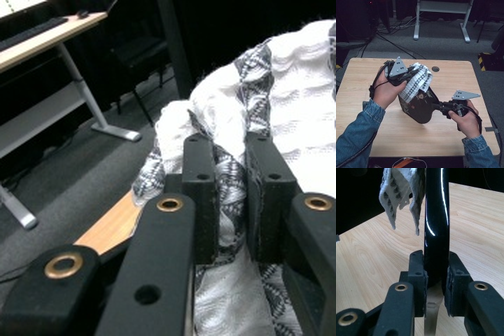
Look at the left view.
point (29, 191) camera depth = 189.2 centimetres.
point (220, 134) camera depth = 10.2 centimetres.
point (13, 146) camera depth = 181.0 centimetres.
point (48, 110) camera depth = 190.5 centimetres.
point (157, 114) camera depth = 209.2 centimetres.
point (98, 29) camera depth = 208.3 centimetres.
